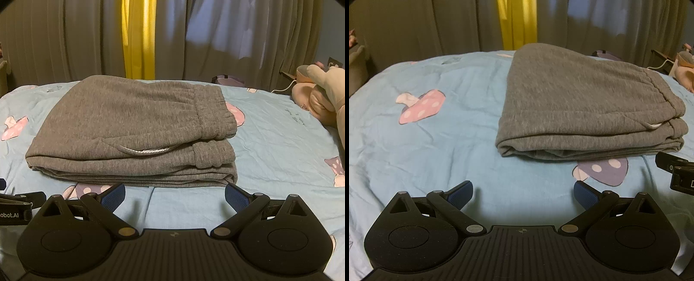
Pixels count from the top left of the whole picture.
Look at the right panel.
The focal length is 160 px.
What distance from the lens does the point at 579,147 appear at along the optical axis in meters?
0.173

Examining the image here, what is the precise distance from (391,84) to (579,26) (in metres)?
1.169

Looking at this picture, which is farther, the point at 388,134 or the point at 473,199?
the point at 388,134

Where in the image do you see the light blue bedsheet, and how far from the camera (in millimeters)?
(439, 138), 215 millimeters

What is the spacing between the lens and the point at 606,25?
859 mm

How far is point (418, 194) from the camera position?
0.527 feet

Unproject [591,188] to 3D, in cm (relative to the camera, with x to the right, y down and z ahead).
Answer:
(5.6, 3.6, 11.8)

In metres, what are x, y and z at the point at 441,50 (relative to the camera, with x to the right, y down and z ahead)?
(-0.577, -0.677, 0.923)

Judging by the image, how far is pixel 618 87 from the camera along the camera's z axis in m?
0.224

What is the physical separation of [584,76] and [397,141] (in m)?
0.336

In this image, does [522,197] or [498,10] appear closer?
[522,197]

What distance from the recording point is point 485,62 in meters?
0.363

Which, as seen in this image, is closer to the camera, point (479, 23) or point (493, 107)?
point (493, 107)

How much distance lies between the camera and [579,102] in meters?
0.206

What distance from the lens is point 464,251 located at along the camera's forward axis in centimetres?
4.6

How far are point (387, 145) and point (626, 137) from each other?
36.9 centimetres

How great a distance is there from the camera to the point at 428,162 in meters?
0.190

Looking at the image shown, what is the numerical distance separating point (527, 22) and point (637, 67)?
909 millimetres

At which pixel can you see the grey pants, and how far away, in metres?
[582,103], 0.202 metres
